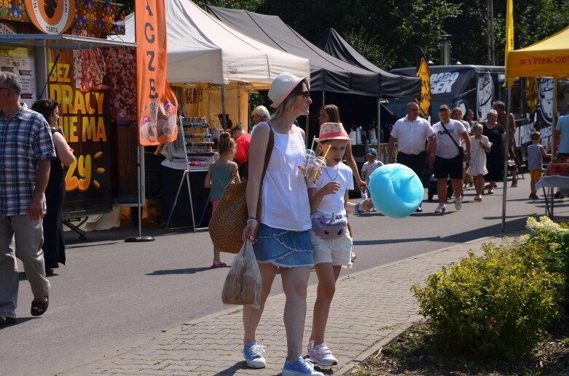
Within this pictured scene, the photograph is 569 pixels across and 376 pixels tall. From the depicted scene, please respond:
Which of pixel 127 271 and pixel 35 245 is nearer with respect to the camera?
pixel 35 245

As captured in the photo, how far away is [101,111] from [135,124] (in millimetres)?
527

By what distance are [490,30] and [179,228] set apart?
30382 mm

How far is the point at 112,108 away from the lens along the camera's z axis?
13.7m

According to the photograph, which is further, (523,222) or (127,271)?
(523,222)

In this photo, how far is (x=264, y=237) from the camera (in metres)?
5.40

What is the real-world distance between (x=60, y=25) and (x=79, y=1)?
0.64 meters

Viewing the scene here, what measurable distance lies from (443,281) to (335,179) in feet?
3.21

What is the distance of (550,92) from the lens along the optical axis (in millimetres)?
29984

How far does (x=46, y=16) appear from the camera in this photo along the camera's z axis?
12406 millimetres

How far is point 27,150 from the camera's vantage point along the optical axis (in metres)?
7.30

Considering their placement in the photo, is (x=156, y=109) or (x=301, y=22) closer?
(x=156, y=109)

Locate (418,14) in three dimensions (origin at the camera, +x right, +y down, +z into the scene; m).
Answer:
(6.42, -8.34, 43.41)

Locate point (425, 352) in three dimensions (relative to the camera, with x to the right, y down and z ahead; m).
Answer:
(0.93, 1.08, 5.94)

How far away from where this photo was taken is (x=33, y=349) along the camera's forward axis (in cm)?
666

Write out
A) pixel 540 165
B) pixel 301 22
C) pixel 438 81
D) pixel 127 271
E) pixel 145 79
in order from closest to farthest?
pixel 127 271
pixel 145 79
pixel 540 165
pixel 438 81
pixel 301 22

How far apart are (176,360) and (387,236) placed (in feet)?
25.0

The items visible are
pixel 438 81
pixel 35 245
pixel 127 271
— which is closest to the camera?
pixel 35 245

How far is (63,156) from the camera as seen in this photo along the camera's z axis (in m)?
9.04

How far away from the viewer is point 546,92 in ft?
98.0

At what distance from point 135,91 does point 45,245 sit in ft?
14.2

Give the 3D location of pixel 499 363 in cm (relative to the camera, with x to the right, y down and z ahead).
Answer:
(136, 111, 575)

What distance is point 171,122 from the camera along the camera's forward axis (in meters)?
13.3
